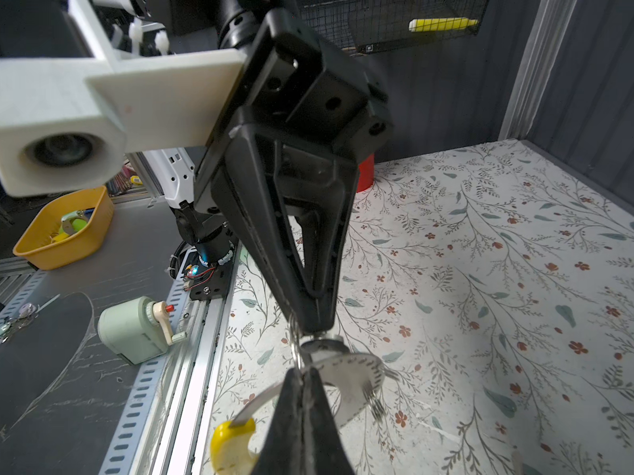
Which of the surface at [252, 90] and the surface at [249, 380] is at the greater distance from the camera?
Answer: the surface at [249, 380]
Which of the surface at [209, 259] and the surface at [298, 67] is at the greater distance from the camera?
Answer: the surface at [209, 259]
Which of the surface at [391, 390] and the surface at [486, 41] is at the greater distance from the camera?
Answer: the surface at [486, 41]
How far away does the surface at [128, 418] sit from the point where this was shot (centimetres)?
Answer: about 34.7 cm
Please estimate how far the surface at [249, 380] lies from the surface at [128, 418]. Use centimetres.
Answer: about 16.3 cm
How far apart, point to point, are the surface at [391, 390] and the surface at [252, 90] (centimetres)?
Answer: about 34.7 cm
